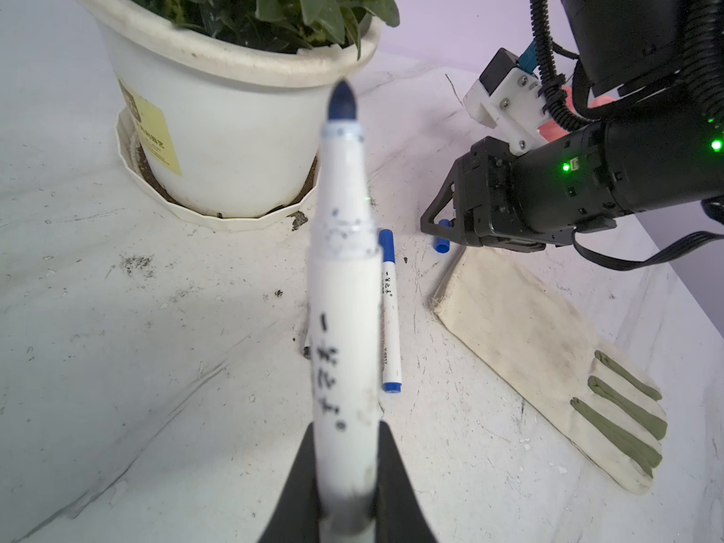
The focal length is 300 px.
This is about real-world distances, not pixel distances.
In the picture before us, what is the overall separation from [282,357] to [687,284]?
24.72 inches

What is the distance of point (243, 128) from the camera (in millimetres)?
165

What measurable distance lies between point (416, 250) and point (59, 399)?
281 mm

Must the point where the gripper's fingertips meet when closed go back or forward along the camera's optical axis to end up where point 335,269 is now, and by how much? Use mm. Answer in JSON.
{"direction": "back", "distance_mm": 45}

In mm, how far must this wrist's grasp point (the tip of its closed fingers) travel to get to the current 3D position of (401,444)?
148

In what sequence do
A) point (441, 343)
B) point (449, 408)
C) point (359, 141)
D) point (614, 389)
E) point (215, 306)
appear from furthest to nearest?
point (614, 389) > point (441, 343) > point (449, 408) > point (215, 306) > point (359, 141)

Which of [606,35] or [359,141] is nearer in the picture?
[359,141]

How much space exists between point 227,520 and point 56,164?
25.9cm

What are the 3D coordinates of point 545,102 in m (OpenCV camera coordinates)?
(0.133, -0.115, 0.226)

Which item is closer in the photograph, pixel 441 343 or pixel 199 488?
pixel 199 488

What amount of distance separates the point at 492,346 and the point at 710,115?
0.646 feet

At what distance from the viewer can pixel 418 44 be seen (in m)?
0.468

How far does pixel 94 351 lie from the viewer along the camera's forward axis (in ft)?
0.587

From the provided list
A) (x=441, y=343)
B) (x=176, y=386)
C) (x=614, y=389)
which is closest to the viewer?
(x=176, y=386)

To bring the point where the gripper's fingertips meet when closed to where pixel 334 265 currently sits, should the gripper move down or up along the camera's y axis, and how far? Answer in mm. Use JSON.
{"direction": "up", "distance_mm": 51}

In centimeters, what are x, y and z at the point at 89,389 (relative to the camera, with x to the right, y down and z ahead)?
(-15.8, 6.4, 17.1)

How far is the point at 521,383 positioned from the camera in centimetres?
28.0

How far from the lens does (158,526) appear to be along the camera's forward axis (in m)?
0.158

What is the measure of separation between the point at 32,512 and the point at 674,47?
14.25 inches

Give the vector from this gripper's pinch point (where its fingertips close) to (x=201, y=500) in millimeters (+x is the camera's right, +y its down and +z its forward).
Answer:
(-86, 70, 74)

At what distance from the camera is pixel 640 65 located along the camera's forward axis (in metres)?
0.148

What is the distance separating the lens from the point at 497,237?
22.7cm

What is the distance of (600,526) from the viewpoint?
0.832 ft

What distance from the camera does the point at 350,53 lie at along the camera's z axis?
15.3 centimetres

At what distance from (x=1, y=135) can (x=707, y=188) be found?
43.3 cm

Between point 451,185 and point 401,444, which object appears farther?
point 451,185

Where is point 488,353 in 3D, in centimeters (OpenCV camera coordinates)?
(11.4, 6.9, 28.1)
